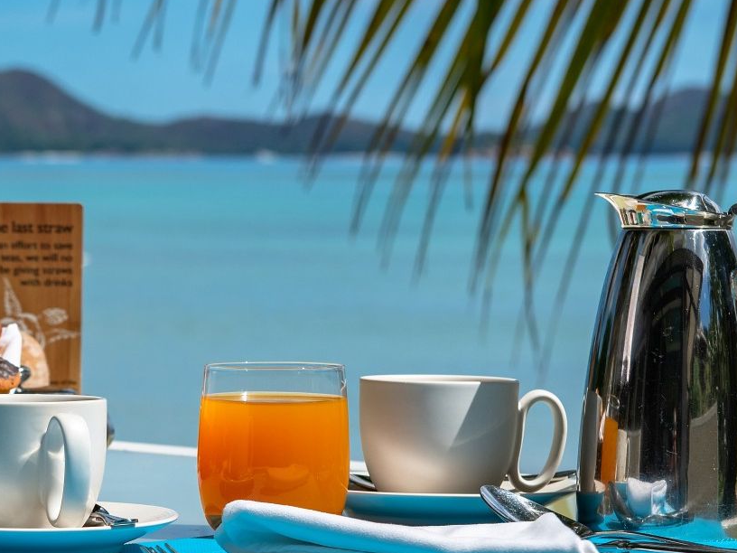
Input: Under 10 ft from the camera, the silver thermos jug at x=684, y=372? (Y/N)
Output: Y
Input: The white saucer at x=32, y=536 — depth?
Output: ~4.8 ft
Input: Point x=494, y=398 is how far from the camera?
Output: ~5.3 ft
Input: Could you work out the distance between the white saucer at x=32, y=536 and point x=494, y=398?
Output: ~1.1 ft
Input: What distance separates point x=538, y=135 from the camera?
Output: ~5.2 ft
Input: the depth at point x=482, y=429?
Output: ~5.4 ft
